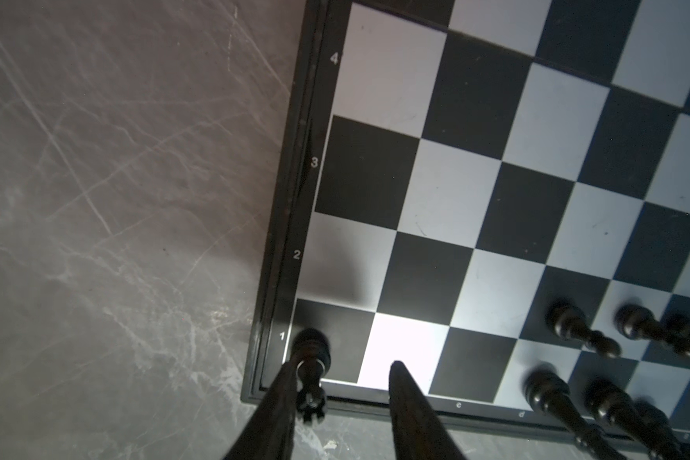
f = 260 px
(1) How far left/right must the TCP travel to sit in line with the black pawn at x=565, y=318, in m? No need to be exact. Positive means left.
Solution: -0.10
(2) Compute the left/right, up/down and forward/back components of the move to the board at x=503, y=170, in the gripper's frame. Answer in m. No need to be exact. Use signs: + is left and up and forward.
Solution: (-0.07, 0.06, 0.05)
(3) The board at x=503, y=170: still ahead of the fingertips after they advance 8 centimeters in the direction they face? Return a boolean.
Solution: False
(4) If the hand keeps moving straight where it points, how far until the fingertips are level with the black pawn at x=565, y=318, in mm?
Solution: 26
